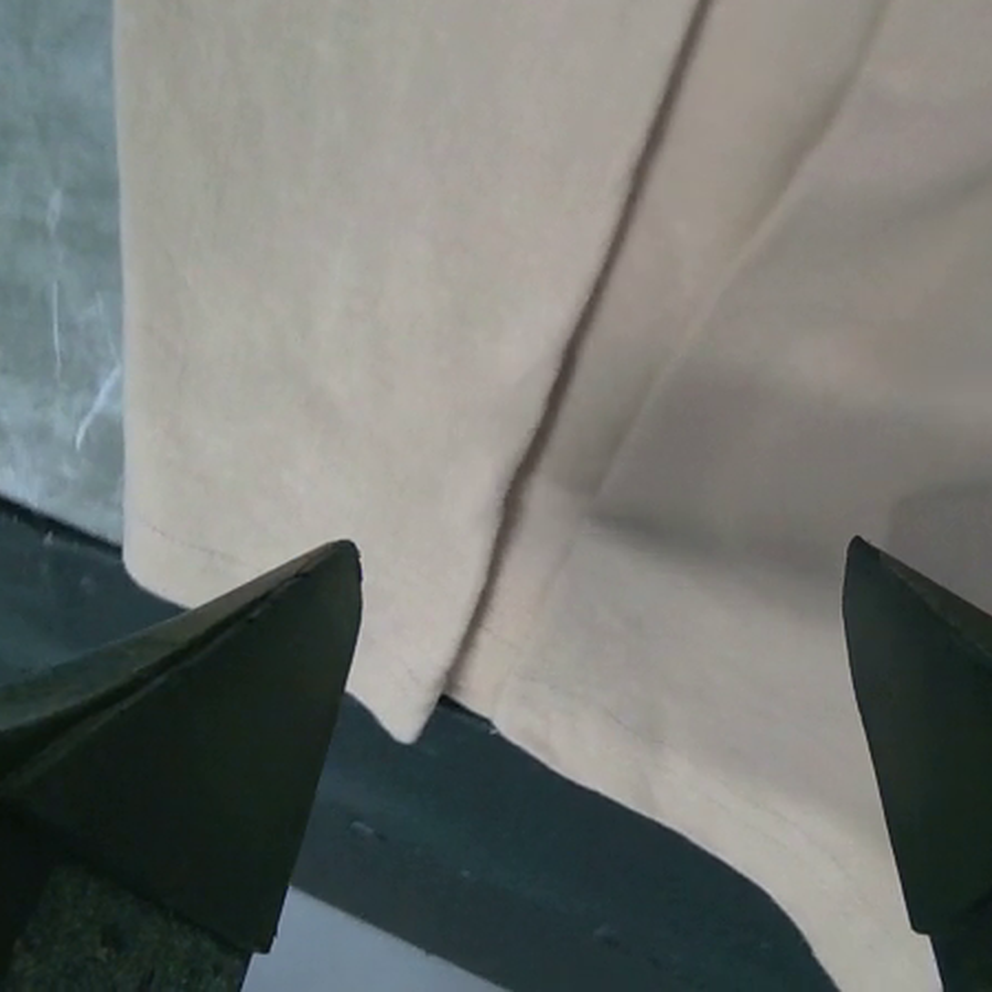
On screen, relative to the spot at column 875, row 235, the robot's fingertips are lower.
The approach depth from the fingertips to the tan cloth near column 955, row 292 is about 0.027m.
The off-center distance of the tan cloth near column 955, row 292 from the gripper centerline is 0.057m right.
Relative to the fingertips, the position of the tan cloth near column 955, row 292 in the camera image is higher.
